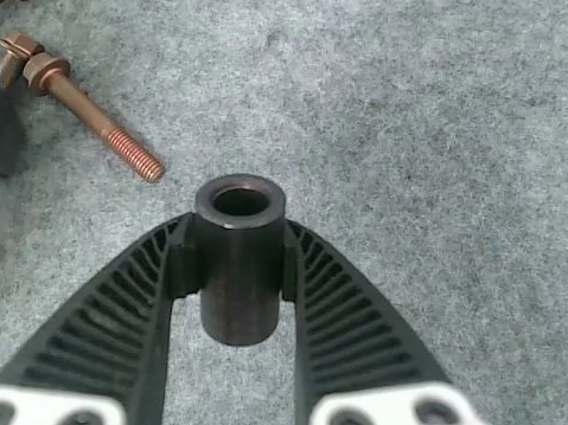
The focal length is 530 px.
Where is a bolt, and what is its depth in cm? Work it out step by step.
Position in the image: (48, 70)
Edges: (29, 60), (161, 163)
Apparent size = sqrt((161 - 29)**2 + (163 - 60)**2) = 167 px
True size ~ 7.2 cm
Depth = focal length * true size / apparent size = 530 * 7.2 / 167 = 22.9 cm
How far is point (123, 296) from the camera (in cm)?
9.8
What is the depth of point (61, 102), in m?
0.231
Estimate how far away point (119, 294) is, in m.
0.098
